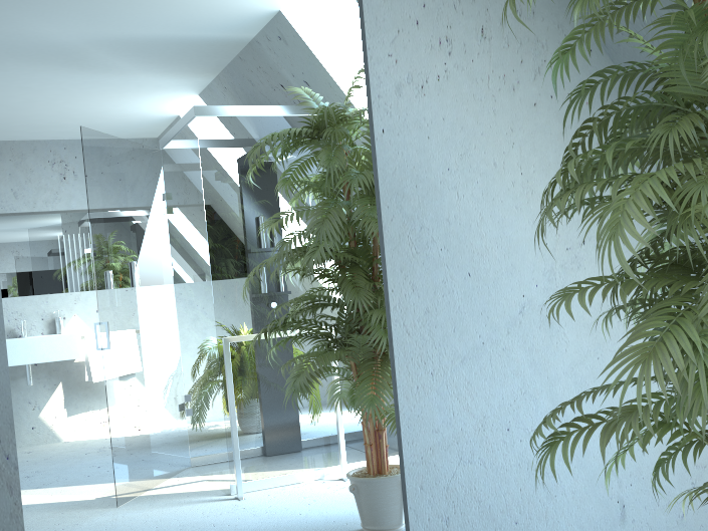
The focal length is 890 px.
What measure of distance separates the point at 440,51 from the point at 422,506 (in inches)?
56.2

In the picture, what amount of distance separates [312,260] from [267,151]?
347 mm

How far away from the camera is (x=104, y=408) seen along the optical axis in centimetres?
240

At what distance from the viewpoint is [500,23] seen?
294cm

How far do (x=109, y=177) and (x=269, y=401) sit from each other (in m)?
0.77

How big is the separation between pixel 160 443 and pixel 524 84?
1627mm

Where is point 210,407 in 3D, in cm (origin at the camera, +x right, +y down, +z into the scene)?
(-41, 40, 251)

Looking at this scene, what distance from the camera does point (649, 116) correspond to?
2.19m

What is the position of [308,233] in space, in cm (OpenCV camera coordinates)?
(-13, -9, 266)

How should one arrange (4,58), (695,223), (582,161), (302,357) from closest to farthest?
(695,223) < (582,161) < (4,58) < (302,357)

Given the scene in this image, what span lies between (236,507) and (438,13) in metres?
1.64

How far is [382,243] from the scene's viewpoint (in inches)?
108

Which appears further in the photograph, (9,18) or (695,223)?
(9,18)

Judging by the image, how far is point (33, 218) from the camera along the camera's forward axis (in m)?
2.36

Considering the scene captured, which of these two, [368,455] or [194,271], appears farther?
[368,455]

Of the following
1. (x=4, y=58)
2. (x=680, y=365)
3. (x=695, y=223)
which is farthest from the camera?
(x=4, y=58)

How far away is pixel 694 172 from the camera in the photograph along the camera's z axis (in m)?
1.67

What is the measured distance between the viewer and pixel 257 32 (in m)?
2.63

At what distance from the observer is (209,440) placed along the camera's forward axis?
251 cm

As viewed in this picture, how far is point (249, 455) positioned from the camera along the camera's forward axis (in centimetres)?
255

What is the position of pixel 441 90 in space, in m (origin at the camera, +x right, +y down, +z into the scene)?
(0.28, -0.55, 2.84)

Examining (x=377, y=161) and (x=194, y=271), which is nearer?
(x=194, y=271)

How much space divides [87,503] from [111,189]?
0.85 meters
